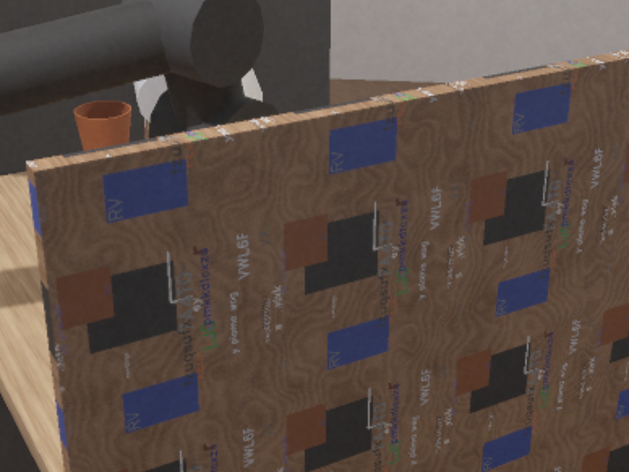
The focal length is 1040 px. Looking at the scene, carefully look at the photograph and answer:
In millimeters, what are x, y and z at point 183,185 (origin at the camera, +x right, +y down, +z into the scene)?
(-95, -37, 759)

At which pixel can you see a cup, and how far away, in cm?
[102,128], 153.5 cm

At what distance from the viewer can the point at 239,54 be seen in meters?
1.078

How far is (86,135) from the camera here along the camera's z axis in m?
1.547

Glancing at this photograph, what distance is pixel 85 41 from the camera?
103.6 cm

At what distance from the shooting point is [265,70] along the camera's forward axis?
6.653 feet

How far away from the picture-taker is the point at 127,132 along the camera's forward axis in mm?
1567

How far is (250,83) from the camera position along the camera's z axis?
144.9 cm

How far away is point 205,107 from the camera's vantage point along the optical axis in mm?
1105

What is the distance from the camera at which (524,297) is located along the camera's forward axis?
993mm
